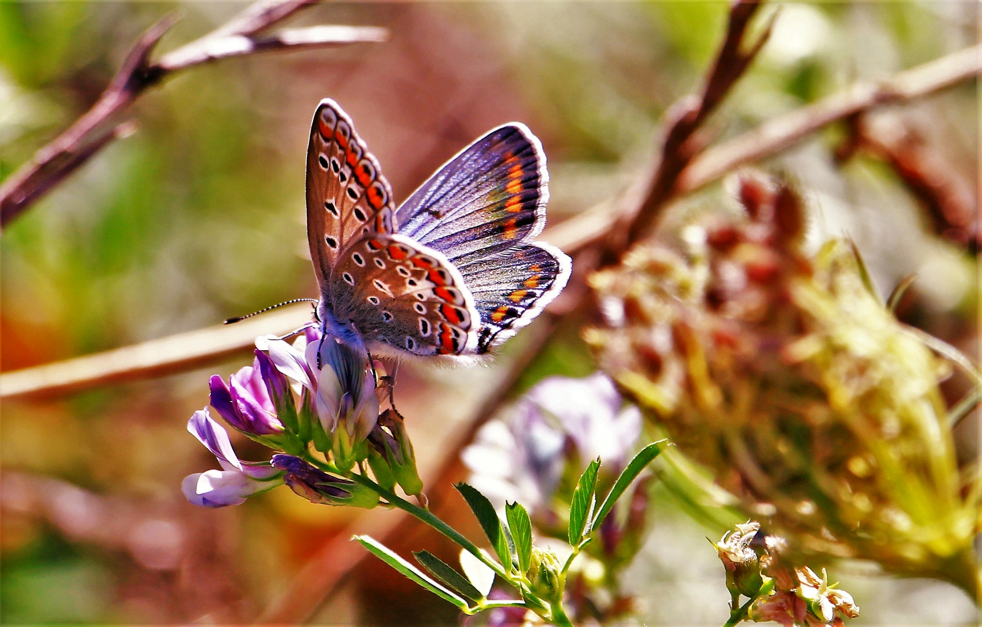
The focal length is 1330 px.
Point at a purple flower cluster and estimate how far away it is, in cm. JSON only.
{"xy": [298, 423], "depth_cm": 9.9}
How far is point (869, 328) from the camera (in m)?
0.114
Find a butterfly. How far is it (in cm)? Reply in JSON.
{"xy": [428, 244], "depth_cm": 11.6}
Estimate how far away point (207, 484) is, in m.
0.098
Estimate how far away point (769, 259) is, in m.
0.116
